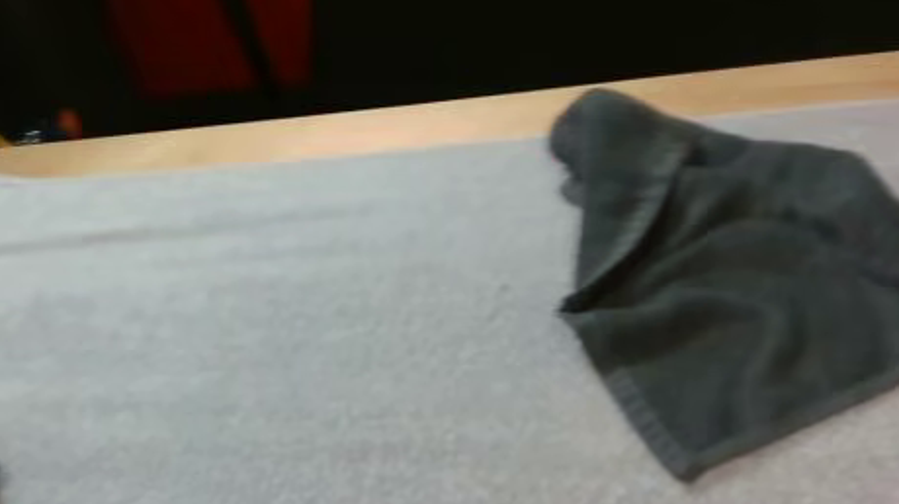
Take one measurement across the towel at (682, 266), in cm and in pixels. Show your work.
Physical span ≈ 16.8 cm
Opposite edges: (567, 320), (877, 177)
Span in pixels = √((877 - 567)² + (320 - 177)²) = 341 px
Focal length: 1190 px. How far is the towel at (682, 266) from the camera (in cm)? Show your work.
Depth = focal length × physical span / span in pixels = 1190 × 16.8 / 341 = 58.6 cm
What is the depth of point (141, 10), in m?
1.456
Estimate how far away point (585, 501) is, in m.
0.564
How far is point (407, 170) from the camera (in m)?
0.805
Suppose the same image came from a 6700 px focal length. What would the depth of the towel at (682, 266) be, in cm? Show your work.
Depth = focal length × physical span / span in pixels = 6700 × 16.8 / 341 = 330.1 cm
